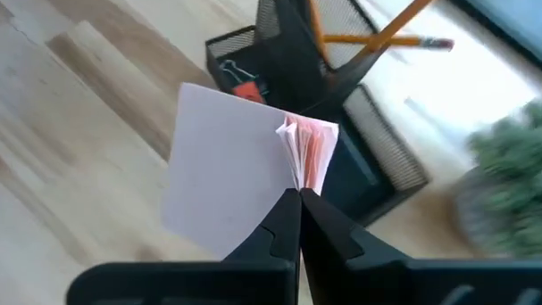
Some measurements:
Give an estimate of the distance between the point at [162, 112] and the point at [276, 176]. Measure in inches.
7.1 in
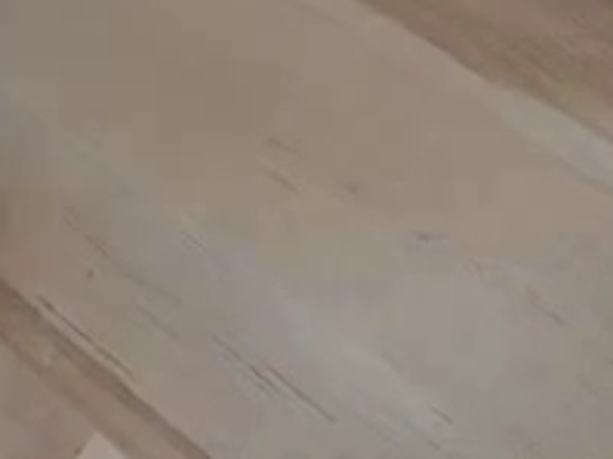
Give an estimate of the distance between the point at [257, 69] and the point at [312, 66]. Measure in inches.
0.5 in
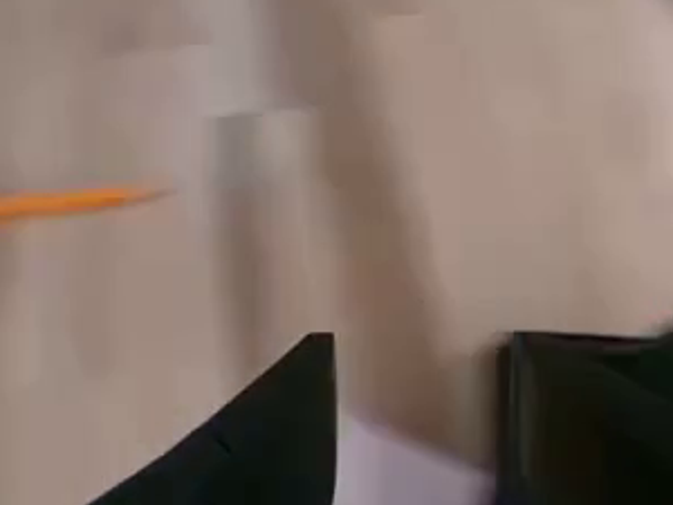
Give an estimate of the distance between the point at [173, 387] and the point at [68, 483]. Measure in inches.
2.0 in
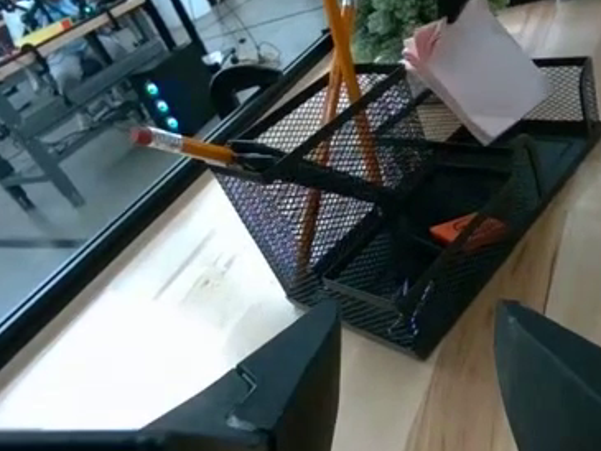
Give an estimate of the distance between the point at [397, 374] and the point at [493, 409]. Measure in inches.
2.1 in
